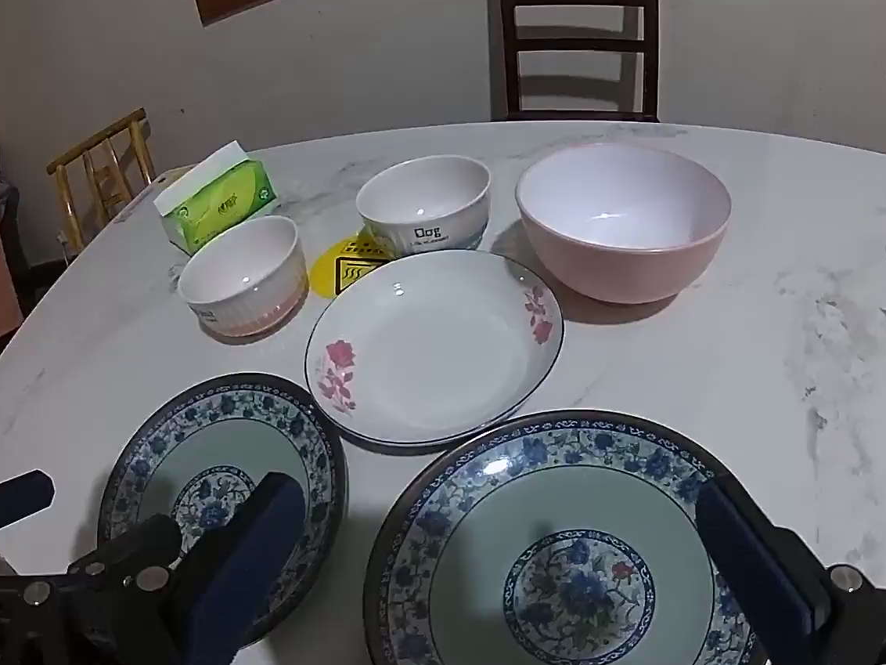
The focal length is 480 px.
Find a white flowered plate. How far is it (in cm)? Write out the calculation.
Location: (438, 341)
Edges: (318, 404), (548, 289)
Span in pixels = sqrt((548 - 318)^2 + (404 - 289)^2) = 257 px
True span: about 17.1 cm
Depth = focal length * true span / span in pixels = 480 * 17.1 / 257 = 31.9 cm
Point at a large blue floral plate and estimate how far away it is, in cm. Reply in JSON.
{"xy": [556, 631], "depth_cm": 19.5}
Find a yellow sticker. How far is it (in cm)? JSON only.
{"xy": [351, 256], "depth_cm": 43.3}
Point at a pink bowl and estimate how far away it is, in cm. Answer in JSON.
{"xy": [625, 224], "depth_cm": 39.0}
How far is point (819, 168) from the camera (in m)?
0.486
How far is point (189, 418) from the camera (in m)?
0.297
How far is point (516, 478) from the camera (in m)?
0.252
